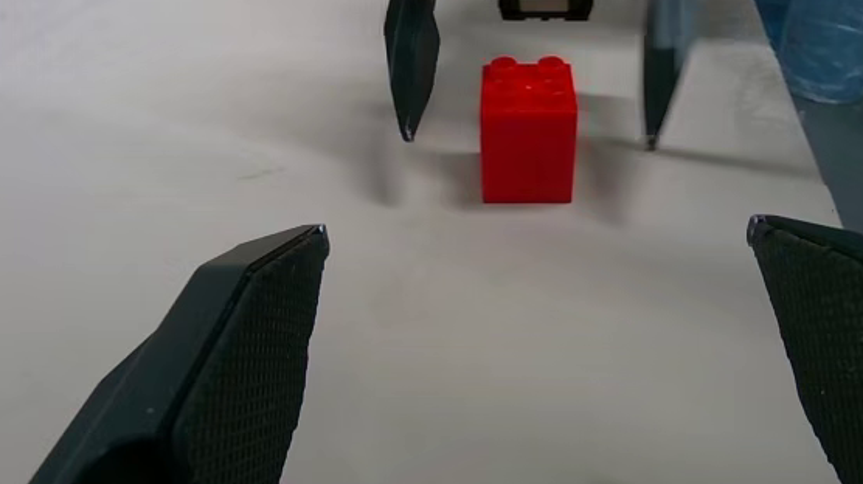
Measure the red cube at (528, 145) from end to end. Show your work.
Actual span ≈ 4.7 cm
Edge pixels: (528, 64), (528, 203)
Span in the image = 203 - 64 = 139 px
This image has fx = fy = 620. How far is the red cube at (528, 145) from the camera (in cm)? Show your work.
Distance from the camera = focal length · actual span / span in the image = 620 · 4.7 / 139 = 21.0 cm
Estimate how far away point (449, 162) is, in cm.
22.9
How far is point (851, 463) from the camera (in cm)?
7.4
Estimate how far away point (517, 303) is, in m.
0.177
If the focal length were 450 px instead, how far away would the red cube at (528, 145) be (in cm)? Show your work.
Distance from the camera = focal length · actual span / span in the image = 450 · 4.7 / 139 = 15.2 cm
